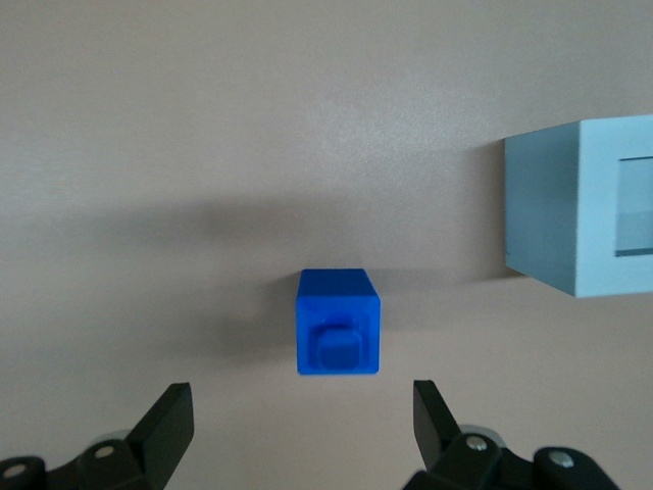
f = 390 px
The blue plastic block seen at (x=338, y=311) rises 8.0 centimeters from the tabletop.
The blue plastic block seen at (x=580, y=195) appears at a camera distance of 19.5 centimeters.
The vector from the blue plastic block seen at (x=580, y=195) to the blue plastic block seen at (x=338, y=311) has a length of 13.6 centimeters.
